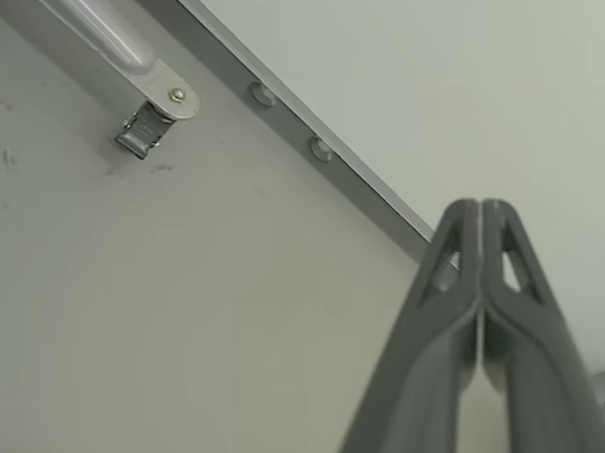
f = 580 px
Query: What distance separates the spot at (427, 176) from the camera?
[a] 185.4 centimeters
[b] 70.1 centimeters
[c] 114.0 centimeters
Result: b
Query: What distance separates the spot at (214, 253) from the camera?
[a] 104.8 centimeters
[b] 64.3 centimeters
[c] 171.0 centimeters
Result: b
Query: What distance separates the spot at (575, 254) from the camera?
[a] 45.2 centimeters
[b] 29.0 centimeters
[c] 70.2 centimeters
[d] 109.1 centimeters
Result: c
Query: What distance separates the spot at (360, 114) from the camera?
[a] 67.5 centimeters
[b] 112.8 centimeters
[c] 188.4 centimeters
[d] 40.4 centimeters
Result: a
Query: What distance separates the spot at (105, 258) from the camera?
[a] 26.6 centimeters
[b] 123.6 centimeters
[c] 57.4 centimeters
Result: c
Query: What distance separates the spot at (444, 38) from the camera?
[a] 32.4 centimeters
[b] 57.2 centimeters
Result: b
